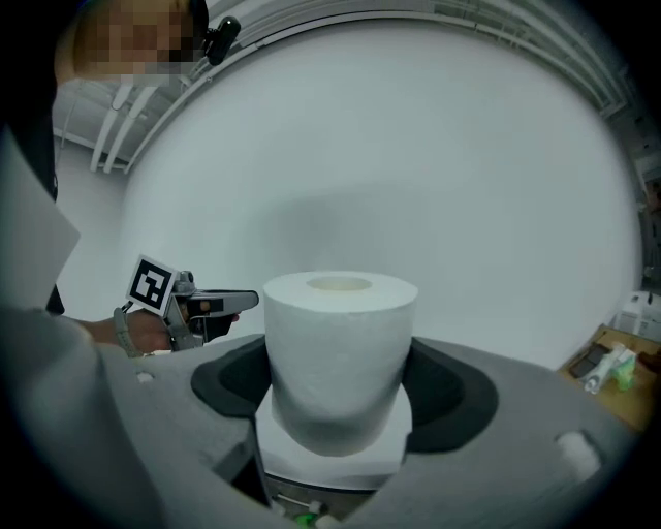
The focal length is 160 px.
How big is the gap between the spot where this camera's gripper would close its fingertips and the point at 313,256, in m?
0.269

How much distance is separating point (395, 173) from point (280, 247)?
335mm

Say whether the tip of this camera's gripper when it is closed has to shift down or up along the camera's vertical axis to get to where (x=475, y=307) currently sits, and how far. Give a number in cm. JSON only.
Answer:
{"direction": "down", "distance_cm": 6.0}

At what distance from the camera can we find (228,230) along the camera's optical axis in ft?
1.376

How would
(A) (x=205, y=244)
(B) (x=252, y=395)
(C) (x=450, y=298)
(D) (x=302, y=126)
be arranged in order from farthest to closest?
1. (A) (x=205, y=244)
2. (D) (x=302, y=126)
3. (C) (x=450, y=298)
4. (B) (x=252, y=395)

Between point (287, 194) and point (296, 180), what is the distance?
4.5 cm

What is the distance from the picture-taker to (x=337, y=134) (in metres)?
0.358

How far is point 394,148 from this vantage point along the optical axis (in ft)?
1.082

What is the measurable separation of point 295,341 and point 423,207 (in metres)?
0.379

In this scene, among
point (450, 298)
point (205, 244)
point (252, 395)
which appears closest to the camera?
point (252, 395)

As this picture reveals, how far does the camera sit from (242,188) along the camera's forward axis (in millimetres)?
413

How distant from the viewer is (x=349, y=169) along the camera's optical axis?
13.81 inches

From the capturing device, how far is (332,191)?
35.8 centimetres

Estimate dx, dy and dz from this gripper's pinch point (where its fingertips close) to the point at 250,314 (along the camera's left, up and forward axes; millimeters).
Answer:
(226, -101, 296)

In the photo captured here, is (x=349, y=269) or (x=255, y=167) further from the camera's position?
(x=255, y=167)

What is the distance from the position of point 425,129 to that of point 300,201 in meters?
0.398

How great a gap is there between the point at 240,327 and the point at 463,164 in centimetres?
77.1

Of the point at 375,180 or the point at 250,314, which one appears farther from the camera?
the point at 250,314

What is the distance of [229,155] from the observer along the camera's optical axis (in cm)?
43.5

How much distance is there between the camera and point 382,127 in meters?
0.335

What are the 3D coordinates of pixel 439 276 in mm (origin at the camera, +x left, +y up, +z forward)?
(-241, -35, 311)

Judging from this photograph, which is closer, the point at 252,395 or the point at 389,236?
the point at 252,395

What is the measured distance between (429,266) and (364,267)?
14.8 centimetres

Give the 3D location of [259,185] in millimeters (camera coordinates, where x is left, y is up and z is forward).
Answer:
(208, 216, 400)

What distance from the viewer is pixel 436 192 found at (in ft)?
1.022

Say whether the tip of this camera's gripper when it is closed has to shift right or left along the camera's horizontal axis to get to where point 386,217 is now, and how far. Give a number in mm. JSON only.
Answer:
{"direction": "right", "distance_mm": 130}

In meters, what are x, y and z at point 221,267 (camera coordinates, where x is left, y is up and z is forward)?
(0.342, -0.020, 0.424)
